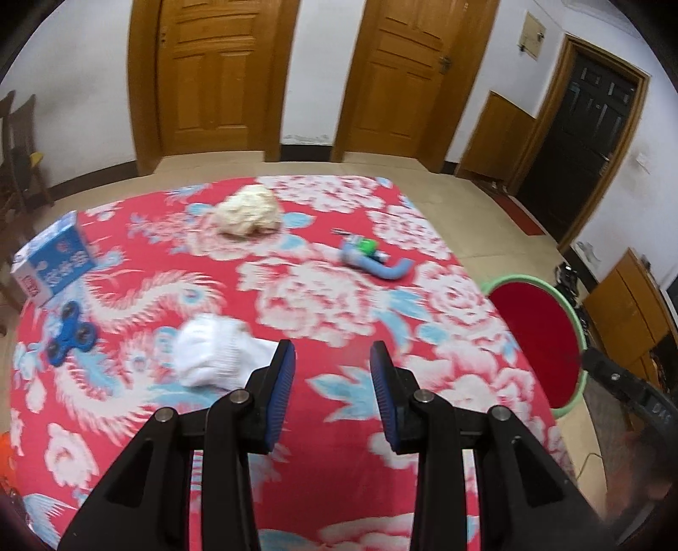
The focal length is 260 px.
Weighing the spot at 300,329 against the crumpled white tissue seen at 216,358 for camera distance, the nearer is the crumpled white tissue seen at 216,358.
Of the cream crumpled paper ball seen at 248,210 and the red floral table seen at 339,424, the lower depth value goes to the red floral table.
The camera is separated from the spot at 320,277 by 252mm.
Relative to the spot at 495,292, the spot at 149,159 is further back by 913mm.
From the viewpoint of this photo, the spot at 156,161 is 1374mm away.
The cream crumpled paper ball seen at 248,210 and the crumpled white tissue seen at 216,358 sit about 154mm from each other.
